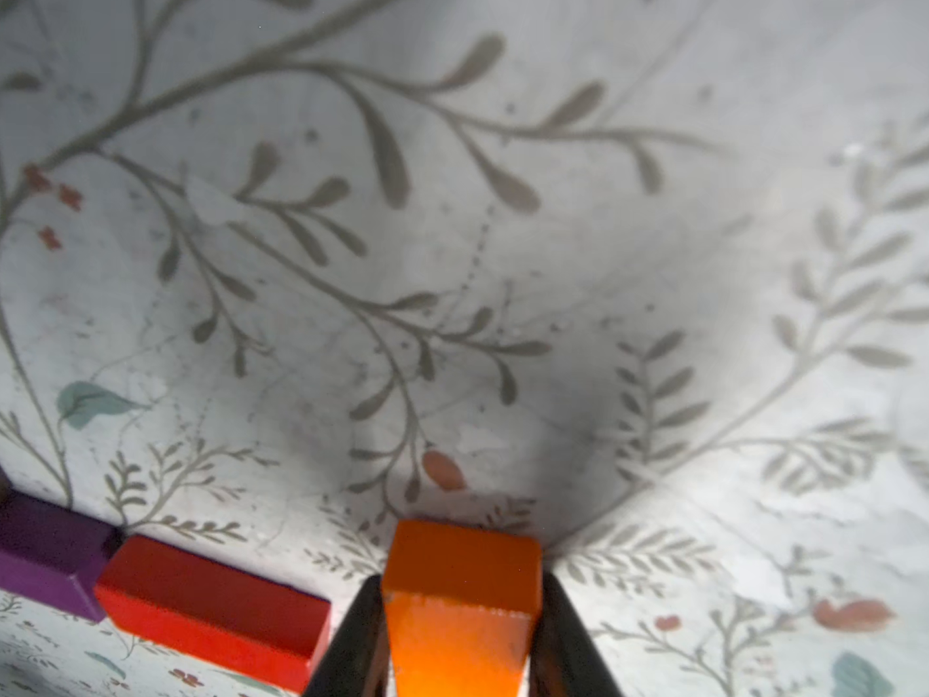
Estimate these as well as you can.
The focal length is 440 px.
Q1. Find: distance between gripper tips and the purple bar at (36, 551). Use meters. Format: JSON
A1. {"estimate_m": 0.118}

